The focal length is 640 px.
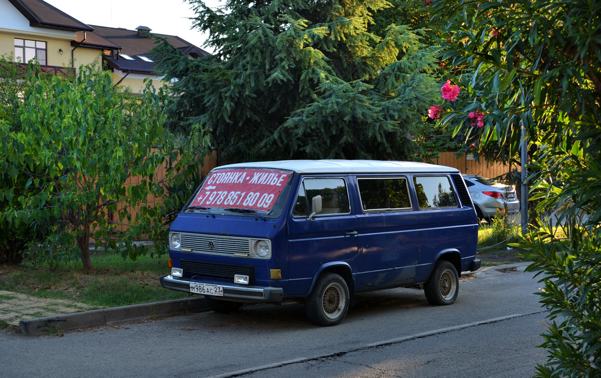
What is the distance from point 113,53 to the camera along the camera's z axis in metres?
46.1

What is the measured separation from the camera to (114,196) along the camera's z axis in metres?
10.0

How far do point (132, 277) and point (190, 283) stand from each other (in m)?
2.58

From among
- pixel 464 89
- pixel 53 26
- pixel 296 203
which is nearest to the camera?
pixel 464 89

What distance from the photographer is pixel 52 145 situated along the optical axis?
929cm

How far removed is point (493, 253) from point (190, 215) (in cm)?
939

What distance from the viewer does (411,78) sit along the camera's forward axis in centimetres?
1545

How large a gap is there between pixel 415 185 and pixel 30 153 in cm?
559

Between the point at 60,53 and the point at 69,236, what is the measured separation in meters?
33.4

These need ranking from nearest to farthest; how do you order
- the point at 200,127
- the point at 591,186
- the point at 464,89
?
the point at 591,186, the point at 464,89, the point at 200,127

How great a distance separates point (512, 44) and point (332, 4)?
13.7 m

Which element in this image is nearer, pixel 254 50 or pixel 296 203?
pixel 296 203

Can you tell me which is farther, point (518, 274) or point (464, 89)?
point (518, 274)

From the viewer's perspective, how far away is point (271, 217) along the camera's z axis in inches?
301

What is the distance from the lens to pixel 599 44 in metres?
3.38

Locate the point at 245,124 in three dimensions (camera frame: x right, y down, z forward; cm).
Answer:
(-139, -163, 1628)

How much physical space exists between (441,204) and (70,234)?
5.54 meters

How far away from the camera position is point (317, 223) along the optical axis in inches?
311

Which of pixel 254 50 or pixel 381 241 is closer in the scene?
pixel 381 241

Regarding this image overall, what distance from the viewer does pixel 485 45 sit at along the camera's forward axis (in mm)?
3756

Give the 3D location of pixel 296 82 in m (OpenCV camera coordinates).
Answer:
(-0.11, -2.64, 16.00)

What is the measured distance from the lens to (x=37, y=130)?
30.1 feet

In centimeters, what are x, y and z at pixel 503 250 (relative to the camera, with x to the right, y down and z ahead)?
(499, 151, 1580)
